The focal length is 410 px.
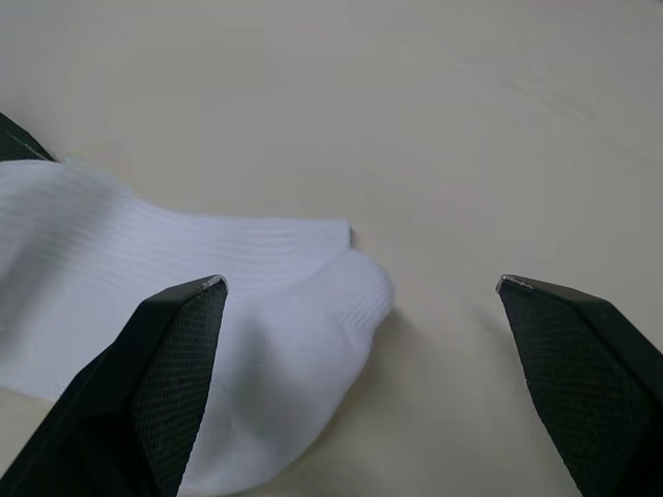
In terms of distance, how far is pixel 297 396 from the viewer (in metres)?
0.12

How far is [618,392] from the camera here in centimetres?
6.1

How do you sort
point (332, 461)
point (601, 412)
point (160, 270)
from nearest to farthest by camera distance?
point (601, 412), point (332, 461), point (160, 270)

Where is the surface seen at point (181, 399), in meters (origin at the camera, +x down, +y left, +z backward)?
(0.027, 0.027, -0.072)

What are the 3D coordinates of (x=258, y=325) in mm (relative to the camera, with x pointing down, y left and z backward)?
(25, 23, -129)

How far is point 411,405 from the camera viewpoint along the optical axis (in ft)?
0.38

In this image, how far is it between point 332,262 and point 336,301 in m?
0.02

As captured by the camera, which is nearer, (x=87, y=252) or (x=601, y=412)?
(x=601, y=412)

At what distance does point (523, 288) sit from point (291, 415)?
7.2 centimetres

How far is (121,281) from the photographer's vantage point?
0.471ft

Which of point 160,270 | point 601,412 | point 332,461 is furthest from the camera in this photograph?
point 160,270

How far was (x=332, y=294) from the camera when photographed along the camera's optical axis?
12.9 centimetres

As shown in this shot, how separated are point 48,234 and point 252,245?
7.0 cm

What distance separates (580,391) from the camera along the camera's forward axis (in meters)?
0.07

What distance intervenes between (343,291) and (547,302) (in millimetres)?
63

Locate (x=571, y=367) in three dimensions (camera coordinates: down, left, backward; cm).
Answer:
(2.2, -4.3, -7.2)

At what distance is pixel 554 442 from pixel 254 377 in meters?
0.08

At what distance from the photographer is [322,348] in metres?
0.12

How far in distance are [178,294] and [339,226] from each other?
0.09 metres

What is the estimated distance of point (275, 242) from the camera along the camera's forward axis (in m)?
0.15

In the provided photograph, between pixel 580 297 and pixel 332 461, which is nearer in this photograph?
pixel 580 297

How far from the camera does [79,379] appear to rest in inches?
2.34

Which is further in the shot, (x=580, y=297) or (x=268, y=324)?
(x=268, y=324)
